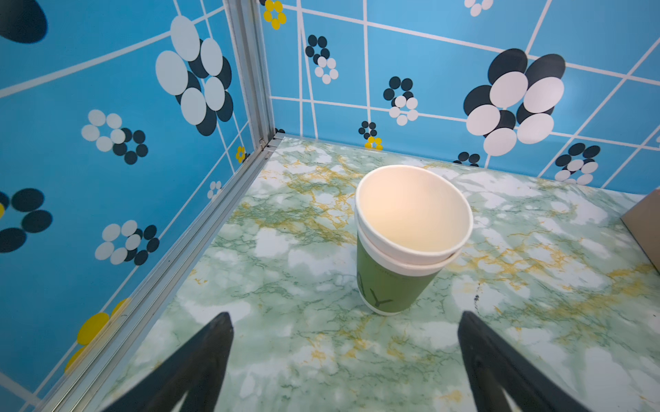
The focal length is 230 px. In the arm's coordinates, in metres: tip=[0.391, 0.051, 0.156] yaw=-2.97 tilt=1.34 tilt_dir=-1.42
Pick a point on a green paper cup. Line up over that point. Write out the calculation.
Green paper cup: pixel (413, 213)
Spot straight below the gripper: (327, 405)
Gap right in the picture ≈ 0.073 m
Gap up in the picture ≈ 0.116 m
Picture right, in the arm's axes = (cos(yaw), sin(yaw)) = (cos(-2.97), sin(-2.97)) = (-0.985, -0.171)
Picture up, in the arm's axes = (-sin(yaw), cos(yaw)) = (0.171, -0.985)
Move = gap right × picture right + gap up × picture up = 0.073 × (-0.985, -0.171) + 0.116 × (0.171, -0.985) = (-0.052, -0.127) m
Goal = tip + move = (0.391, 0.051) + (-0.052, -0.127) = (0.339, -0.076) m
Length of the move = √((-0.052)² + (-0.127)²) = 0.137 m
Lined up to begin with (within 0.02 m)? 0.137 ≥ 0.02, so no
